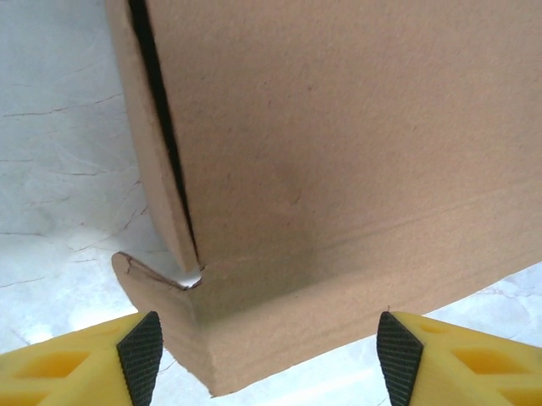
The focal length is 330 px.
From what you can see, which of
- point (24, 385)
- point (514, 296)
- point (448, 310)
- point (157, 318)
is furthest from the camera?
point (514, 296)

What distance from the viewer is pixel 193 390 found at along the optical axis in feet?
0.50

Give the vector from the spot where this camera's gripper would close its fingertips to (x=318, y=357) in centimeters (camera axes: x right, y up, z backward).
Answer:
(2.7, -4.6, -8.2)

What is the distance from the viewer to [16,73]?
10.8 cm

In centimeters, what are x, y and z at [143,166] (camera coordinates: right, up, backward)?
(-4.3, 1.3, -11.6)

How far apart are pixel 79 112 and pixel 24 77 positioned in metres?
0.02

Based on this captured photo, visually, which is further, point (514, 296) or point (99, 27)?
point (514, 296)

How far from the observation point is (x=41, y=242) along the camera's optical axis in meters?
0.12

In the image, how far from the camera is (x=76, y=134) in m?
0.12

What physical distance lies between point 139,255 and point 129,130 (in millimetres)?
49

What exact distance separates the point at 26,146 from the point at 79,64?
1.32 inches

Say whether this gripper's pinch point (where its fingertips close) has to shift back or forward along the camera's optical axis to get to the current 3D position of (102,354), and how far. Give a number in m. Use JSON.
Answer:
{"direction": "back", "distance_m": 0.027}

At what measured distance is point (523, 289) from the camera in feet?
0.77

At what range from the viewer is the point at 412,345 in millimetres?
72

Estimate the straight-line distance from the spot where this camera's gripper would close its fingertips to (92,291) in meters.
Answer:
0.08

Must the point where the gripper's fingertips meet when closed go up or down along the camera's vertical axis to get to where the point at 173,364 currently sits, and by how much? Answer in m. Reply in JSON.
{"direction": "down", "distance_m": 0.036}

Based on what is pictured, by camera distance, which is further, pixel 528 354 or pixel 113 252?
pixel 113 252

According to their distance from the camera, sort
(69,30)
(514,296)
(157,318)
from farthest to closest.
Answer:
(514,296), (69,30), (157,318)

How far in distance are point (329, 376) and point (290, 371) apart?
26mm

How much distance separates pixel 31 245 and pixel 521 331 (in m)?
0.31

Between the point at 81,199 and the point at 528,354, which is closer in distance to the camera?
the point at 528,354

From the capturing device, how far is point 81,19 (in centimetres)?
11.1

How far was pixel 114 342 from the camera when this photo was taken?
7.0cm

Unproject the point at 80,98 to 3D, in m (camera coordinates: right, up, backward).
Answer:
(-0.065, 0.037, -0.116)

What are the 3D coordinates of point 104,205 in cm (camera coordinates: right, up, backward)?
(-6.1, 0.0, -12.5)

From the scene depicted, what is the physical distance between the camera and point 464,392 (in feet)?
0.18
